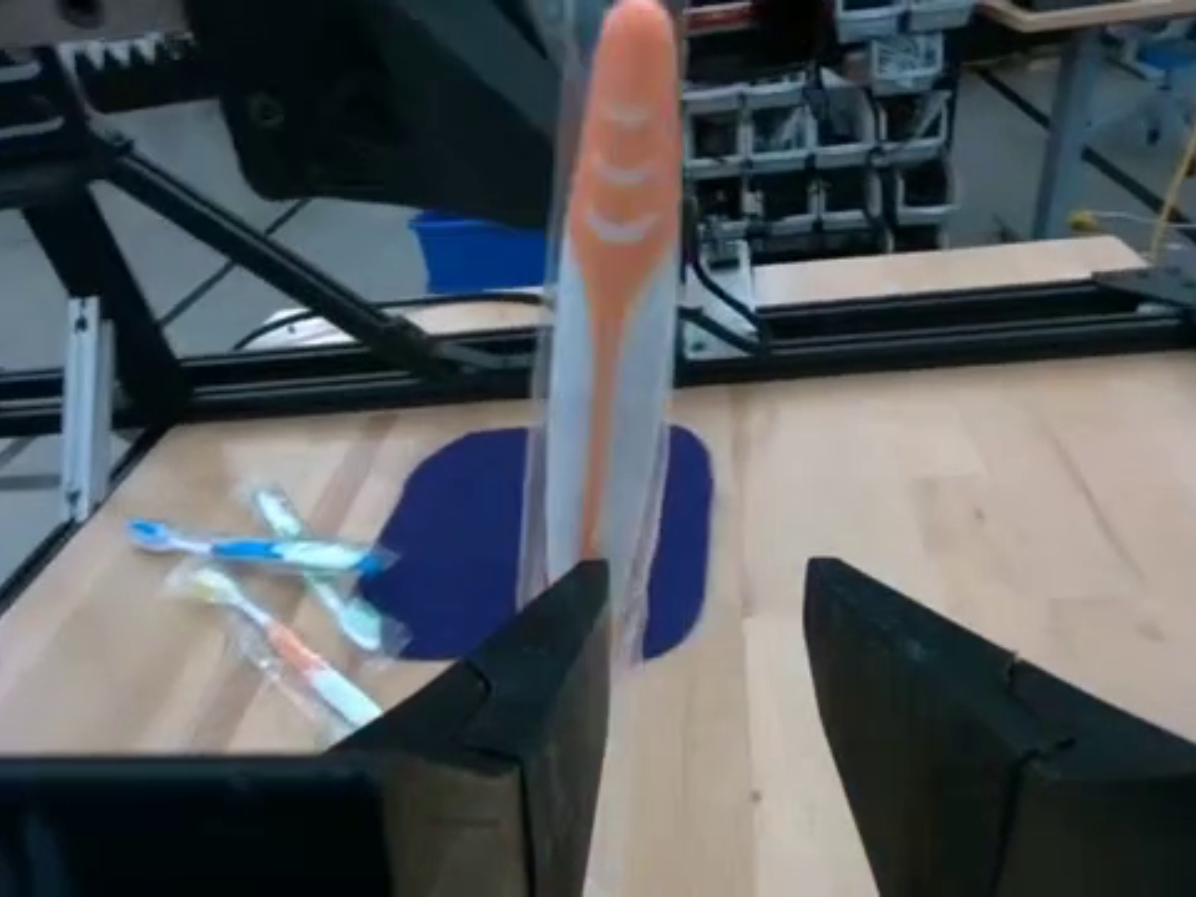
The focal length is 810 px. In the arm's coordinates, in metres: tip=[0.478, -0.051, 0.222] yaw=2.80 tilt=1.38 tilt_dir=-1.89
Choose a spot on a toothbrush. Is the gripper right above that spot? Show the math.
Toothbrush: pixel (205, 581)
Going straight down, the gripper lands: below the picture
Error right in the picture ≈ -0.277 m
Error up in the picture ≈ 0.268 m
Picture right, in the arm's axes = (cos(yaw), sin(yaw)) = (cos(2.80), sin(2.80)) = (-0.942, 0.335)
Picture up, in the arm's axes = (-sin(yaw), cos(yaw)) = (-0.335, -0.942)
Move = error right × picture right + error up × picture up = -0.277 × (-0.942, 0.335) + 0.268 × (-0.335, -0.942) = (0.171, -0.345) m
Goal = tip + move = (0.478, -0.051) + (0.171, -0.345) = (0.649, -0.396) m
Length of the move = √(0.171² + (-0.345)²) = 0.385 m
Lined up (within 0.02 m)? 0.385 ≥ 0.02, so no
